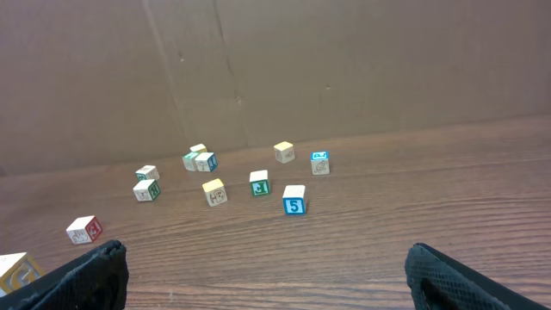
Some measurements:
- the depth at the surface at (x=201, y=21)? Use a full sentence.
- From the lens, the surface at (x=201, y=21) is about 54.4 centimetres away.
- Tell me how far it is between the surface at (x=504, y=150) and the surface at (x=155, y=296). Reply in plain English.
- Straight-line distance, the surface at (x=504, y=150) to the surface at (x=155, y=296): 55.9 centimetres.
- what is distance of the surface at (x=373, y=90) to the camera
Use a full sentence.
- The surface at (x=373, y=90) has a depth from the camera of 56.5 centimetres.
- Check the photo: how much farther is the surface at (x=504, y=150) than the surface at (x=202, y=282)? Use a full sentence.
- Seen from the camera, the surface at (x=504, y=150) lies further off than the surface at (x=202, y=282) by about 13.1 centimetres.
